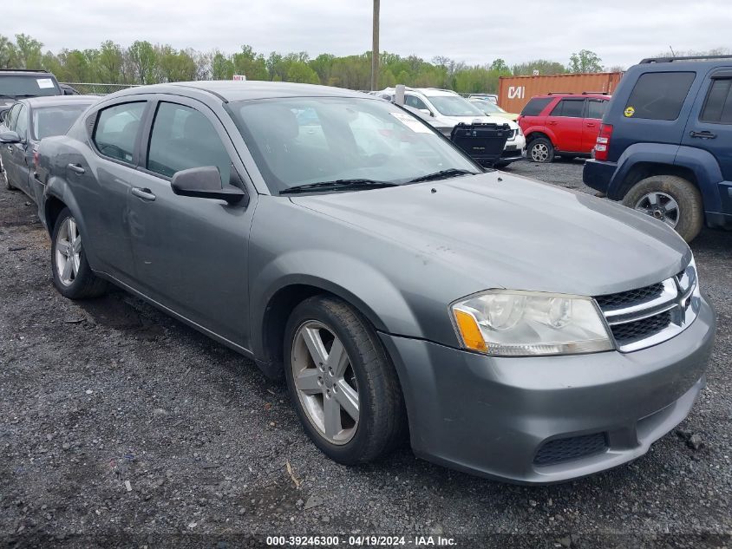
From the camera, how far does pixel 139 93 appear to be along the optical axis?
152 inches

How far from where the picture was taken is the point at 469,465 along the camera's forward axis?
2170mm

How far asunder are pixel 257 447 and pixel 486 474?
1.15 m

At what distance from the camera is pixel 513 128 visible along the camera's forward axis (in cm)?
1320

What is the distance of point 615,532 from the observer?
88.9 inches

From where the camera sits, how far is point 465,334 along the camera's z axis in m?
2.07

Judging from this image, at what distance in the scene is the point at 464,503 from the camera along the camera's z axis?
242 centimetres

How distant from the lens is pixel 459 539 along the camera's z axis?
223 cm

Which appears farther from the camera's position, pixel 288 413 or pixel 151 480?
pixel 288 413

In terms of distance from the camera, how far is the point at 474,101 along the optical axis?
16643 mm

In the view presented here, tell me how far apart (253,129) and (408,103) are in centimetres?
1201

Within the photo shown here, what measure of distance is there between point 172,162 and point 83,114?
157 cm

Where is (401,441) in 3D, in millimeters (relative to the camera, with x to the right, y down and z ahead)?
(150, 713, 2580)

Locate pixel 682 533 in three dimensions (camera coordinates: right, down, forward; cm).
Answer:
(118, 97, 224)

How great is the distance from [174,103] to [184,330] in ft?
5.06

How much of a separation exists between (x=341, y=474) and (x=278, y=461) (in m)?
0.30

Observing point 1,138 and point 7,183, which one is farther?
point 7,183

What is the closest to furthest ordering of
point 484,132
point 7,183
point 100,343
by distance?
1. point 100,343
2. point 7,183
3. point 484,132

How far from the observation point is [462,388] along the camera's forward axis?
6.85ft

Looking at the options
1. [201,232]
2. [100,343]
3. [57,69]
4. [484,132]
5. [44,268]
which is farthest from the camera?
[57,69]

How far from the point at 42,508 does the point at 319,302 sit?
1.36 m

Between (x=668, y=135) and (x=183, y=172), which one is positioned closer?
(x=183, y=172)

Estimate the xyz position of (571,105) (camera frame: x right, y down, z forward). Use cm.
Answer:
(492, -404, 1442)
